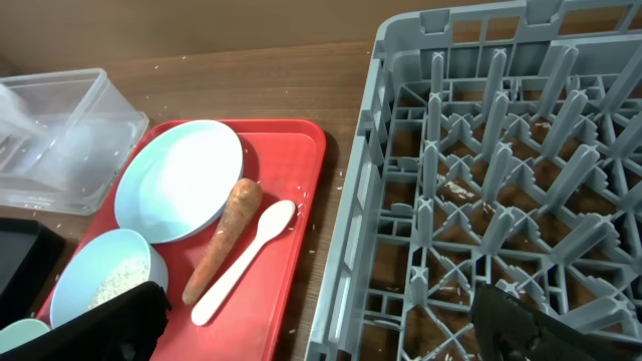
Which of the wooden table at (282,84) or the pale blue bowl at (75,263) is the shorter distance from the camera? The pale blue bowl is nearer.
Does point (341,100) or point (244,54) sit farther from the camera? Point (244,54), it's more distant.
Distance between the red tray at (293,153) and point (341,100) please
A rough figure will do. Somewhere around 102 millimetres.
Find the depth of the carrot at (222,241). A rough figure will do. 347 millimetres or so.
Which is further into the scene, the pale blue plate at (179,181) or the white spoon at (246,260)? The pale blue plate sits farther back.
